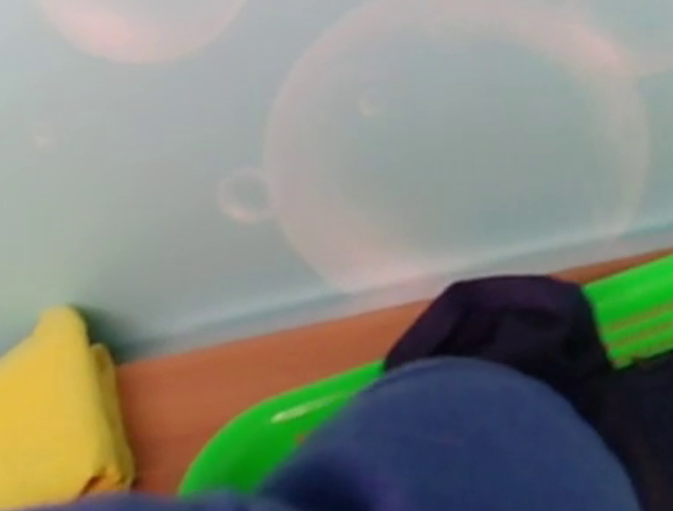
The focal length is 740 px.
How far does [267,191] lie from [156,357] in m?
0.166

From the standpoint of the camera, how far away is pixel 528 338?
1.057 feet

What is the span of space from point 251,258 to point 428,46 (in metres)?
0.221

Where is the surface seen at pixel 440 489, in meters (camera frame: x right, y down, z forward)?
(0.013, 0.028, 0.086)

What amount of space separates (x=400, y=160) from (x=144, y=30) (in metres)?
0.200

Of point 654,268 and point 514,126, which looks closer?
point 654,268

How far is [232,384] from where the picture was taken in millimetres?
535

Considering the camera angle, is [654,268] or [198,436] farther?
[198,436]

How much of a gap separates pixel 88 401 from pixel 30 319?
6.45 inches

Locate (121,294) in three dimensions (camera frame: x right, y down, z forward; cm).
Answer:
(-18.2, 3.1, 60.9)

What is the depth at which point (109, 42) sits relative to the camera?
0.468m

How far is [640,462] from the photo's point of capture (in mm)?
314

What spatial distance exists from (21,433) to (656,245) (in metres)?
0.507

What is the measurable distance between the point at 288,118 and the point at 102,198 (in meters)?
0.160

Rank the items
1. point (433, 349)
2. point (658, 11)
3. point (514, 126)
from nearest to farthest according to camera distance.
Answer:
point (433, 349) < point (658, 11) < point (514, 126)

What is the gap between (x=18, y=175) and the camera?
1.753 ft

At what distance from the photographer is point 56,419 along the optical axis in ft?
1.656

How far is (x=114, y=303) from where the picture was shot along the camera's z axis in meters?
0.616

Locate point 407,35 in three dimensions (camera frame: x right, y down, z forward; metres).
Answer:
(0.046, -0.143, 0.463)

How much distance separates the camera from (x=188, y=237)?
57.1 centimetres

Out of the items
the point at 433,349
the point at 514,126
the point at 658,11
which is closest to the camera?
the point at 433,349

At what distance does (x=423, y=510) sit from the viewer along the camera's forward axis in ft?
0.272

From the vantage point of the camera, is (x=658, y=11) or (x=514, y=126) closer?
(x=658, y=11)
